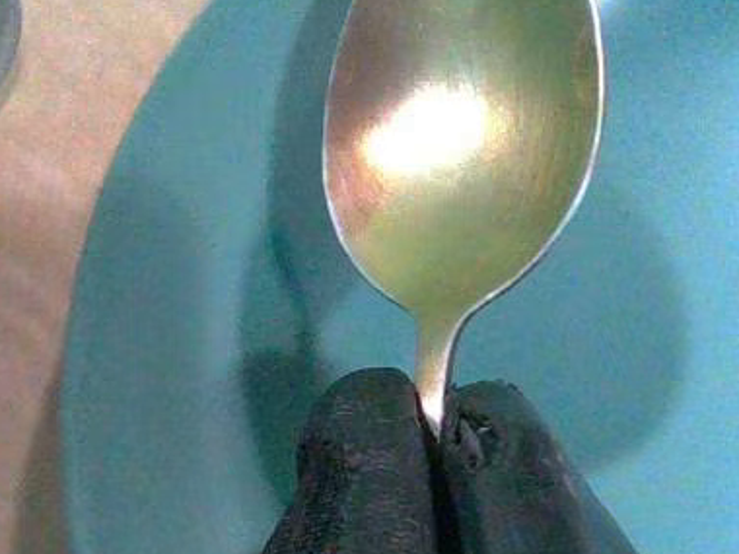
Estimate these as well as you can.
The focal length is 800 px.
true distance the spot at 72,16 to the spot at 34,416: 103 millimeters
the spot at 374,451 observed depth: 74 millimeters
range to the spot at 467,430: 79 millimeters
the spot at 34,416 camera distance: 147 millimeters
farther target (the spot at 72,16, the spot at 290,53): The spot at 72,16
